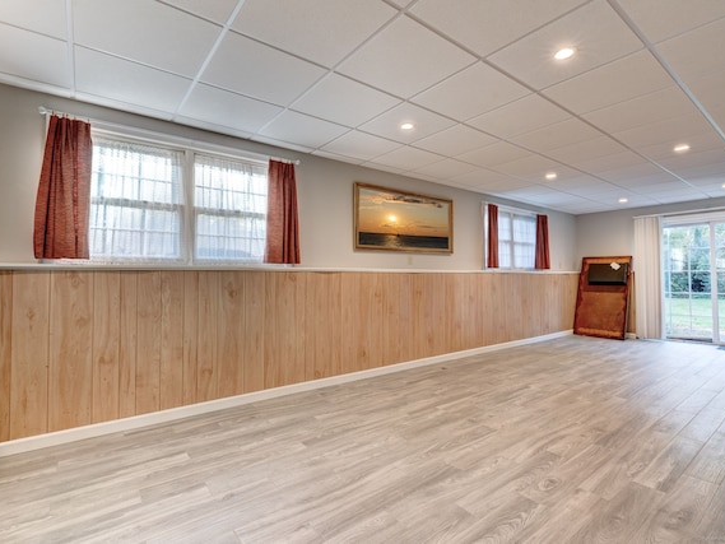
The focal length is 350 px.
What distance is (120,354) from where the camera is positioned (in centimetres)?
294

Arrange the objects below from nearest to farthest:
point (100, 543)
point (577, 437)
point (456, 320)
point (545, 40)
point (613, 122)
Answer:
1. point (100, 543)
2. point (545, 40)
3. point (577, 437)
4. point (613, 122)
5. point (456, 320)

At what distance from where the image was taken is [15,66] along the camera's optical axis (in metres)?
2.34

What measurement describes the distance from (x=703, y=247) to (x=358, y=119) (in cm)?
728

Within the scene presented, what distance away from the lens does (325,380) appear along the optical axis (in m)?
4.10

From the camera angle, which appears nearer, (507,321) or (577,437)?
(577,437)

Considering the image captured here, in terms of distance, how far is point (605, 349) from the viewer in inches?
241

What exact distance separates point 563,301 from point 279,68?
7388mm

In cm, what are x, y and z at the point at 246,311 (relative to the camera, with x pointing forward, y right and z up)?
(359, -119, -40)

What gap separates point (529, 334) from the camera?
22.2ft

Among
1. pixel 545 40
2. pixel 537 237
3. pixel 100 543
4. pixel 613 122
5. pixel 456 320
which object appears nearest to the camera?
pixel 100 543

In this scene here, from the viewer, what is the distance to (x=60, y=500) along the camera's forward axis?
1.99 meters

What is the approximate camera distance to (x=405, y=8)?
1.88 metres

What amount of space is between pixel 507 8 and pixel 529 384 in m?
3.70

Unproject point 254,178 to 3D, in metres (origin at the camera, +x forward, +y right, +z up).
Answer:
(3.76, -1.16, 1.00)

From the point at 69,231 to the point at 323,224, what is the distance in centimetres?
238

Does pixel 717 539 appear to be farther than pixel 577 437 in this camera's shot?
No

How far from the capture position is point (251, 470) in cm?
231

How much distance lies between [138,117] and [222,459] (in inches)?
115

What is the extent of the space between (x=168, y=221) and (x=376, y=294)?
253 centimetres

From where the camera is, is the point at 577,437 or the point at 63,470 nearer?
the point at 63,470

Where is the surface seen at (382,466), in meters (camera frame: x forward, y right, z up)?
(2.34, 0.13, -1.29)

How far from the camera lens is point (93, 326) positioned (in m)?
2.83
